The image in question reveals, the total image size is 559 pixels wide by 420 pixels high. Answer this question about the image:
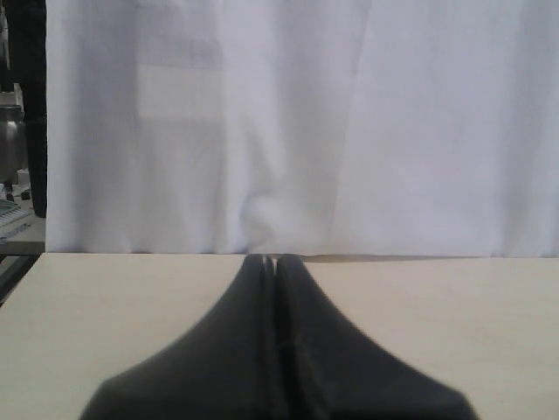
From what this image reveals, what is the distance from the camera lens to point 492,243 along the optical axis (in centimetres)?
72.4

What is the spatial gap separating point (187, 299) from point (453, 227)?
437 millimetres

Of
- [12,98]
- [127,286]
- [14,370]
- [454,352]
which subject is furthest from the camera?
[12,98]

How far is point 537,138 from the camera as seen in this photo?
0.681m

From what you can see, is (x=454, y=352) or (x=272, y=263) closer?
(x=272, y=263)

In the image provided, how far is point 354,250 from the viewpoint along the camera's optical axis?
0.684 meters

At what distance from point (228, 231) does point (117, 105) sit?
23.5cm

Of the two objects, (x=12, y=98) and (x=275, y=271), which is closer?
(x=275, y=271)

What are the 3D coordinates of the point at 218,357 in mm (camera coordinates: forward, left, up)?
(66, 9, -26)

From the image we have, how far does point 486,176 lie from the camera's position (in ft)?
2.253

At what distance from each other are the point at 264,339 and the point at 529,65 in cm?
70.6

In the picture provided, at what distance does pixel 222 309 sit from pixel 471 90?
0.652 metres

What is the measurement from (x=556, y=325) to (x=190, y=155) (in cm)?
53.2

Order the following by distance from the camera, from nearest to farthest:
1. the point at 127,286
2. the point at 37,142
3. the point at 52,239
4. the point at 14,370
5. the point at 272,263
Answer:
the point at 272,263, the point at 14,370, the point at 127,286, the point at 52,239, the point at 37,142

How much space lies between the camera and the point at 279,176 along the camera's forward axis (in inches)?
24.98

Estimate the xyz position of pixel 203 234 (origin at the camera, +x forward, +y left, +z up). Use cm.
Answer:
(65.0, 11.2, -6.7)

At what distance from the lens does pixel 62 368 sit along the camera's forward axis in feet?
1.387

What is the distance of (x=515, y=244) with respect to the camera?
733 mm

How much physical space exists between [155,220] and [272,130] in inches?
8.53

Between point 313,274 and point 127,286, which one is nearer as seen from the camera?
point 127,286

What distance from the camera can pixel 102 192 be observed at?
612 millimetres

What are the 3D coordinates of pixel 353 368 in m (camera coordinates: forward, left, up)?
(0.063, -0.011, -0.026)

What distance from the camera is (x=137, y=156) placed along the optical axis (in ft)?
1.973
